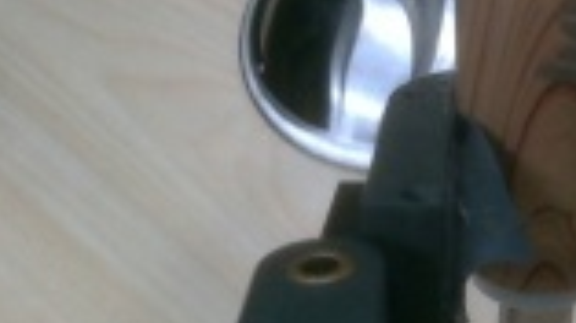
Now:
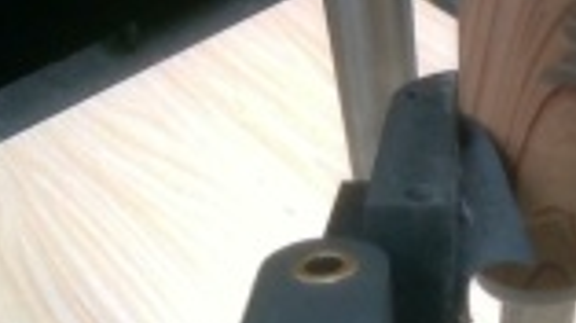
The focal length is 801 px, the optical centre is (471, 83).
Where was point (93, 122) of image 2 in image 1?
out of view
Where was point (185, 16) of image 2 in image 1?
out of view
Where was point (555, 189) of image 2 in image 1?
moved
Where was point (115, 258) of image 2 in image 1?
out of view
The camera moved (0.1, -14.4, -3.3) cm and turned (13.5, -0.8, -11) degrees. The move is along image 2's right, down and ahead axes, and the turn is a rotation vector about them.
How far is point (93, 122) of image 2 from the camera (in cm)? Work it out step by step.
In image 1: out of view, so can't triangulate
Depth ≈ 53.6 cm
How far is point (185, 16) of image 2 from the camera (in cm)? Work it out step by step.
In image 1: out of view, so can't triangulate
Depth ≈ 125.4 cm
